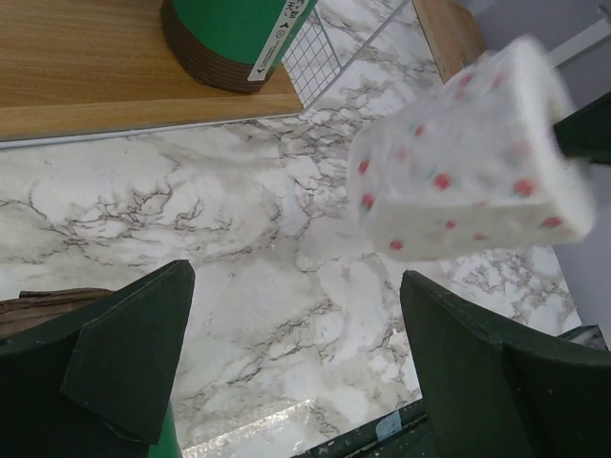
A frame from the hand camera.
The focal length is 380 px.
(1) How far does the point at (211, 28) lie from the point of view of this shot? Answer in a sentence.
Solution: In camera coordinates, the point at (211, 28) has a depth of 29.7 centimeters.
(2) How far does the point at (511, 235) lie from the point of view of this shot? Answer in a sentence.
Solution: In camera coordinates, the point at (511, 235) has a depth of 18.7 centimeters.
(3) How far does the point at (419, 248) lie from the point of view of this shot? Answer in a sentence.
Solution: In camera coordinates, the point at (419, 248) has a depth of 22.1 centimeters.
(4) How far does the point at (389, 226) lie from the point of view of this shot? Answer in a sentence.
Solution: In camera coordinates, the point at (389, 226) has a depth of 21.5 centimeters.
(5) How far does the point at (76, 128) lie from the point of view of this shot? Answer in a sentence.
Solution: In camera coordinates, the point at (76, 128) has a depth of 26.8 centimeters.
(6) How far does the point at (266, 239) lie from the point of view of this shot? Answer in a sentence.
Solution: In camera coordinates, the point at (266, 239) has a depth of 34.6 centimeters.
